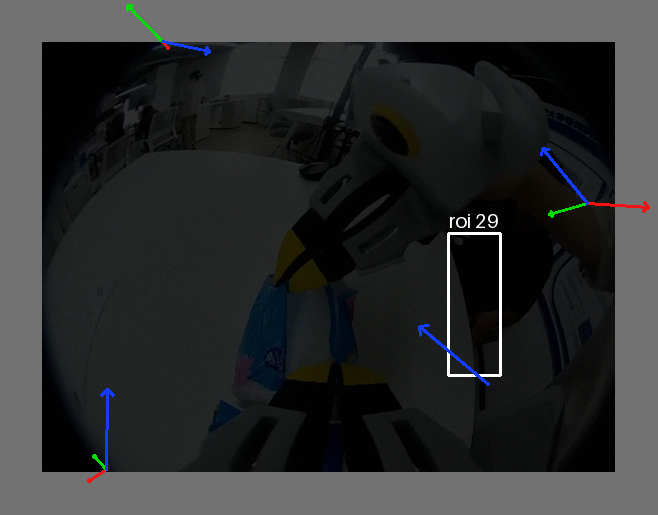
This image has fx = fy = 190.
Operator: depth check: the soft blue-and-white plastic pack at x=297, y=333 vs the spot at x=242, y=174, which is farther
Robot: The spot at x=242, y=174
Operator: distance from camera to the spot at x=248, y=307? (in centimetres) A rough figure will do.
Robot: 19 cm
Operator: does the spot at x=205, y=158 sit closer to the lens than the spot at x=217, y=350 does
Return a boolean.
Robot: False
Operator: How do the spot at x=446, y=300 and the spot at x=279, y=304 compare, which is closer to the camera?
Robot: The spot at x=279, y=304
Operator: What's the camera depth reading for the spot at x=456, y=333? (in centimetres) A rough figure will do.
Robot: 25 cm
